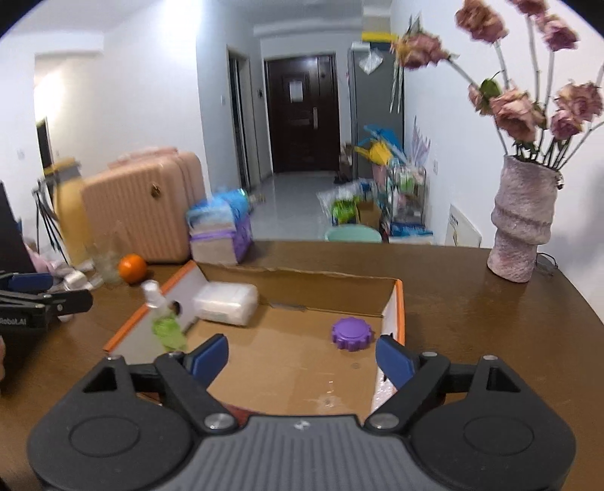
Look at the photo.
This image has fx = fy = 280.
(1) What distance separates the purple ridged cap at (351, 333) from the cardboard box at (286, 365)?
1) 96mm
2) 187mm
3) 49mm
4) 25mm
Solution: 1
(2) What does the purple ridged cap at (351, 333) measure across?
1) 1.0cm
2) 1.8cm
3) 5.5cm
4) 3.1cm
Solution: 3
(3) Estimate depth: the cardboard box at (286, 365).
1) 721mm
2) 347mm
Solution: 2
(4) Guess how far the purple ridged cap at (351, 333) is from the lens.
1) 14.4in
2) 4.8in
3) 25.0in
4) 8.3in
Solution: 1
